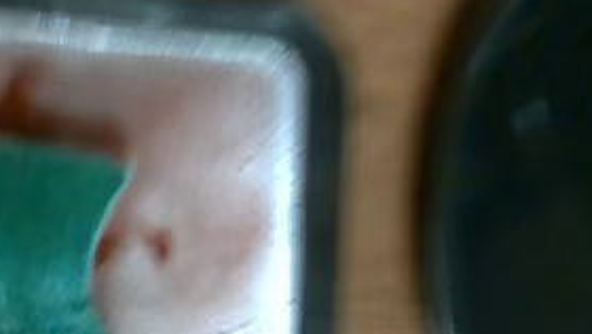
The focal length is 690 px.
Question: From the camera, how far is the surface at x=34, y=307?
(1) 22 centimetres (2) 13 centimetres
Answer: (1) 22 centimetres

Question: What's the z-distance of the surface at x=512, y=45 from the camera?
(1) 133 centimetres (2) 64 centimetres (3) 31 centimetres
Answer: (3) 31 centimetres

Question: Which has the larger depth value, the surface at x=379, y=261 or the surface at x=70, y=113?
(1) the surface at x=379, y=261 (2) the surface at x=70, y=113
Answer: (1) the surface at x=379, y=261

